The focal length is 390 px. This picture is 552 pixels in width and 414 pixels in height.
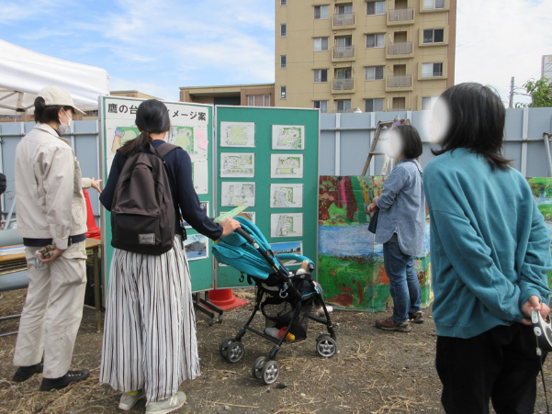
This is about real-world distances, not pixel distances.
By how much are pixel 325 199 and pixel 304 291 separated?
1.55m

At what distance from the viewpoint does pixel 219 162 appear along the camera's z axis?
434 centimetres

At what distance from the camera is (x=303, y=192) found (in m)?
4.53

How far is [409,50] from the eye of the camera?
31.0 metres

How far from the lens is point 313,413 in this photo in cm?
259

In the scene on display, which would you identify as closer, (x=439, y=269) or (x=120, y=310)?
(x=439, y=269)

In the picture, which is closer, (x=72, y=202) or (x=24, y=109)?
(x=72, y=202)

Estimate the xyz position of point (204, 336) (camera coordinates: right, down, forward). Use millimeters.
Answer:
(-710, 1282, 3908)

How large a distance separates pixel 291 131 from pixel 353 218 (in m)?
1.20

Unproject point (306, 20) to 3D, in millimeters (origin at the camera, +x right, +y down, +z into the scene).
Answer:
(2498, -15380, 32289)

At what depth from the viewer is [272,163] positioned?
14.5 ft

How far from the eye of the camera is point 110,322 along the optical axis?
2.40 meters

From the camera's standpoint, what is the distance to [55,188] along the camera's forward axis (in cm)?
258

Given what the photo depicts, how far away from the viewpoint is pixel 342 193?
175 inches

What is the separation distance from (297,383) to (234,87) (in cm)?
3750

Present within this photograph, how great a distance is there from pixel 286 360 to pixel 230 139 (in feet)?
7.67

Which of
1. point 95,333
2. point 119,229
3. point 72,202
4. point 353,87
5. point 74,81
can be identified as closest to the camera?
point 119,229

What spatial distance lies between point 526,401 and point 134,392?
2191 millimetres

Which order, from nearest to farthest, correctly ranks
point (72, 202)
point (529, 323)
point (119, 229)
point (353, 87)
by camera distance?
point (529, 323)
point (119, 229)
point (72, 202)
point (353, 87)

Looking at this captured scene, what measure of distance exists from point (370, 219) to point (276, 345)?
72.4 inches

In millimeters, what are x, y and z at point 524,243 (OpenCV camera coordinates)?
(970, 143, 1549)

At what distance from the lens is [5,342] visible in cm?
375
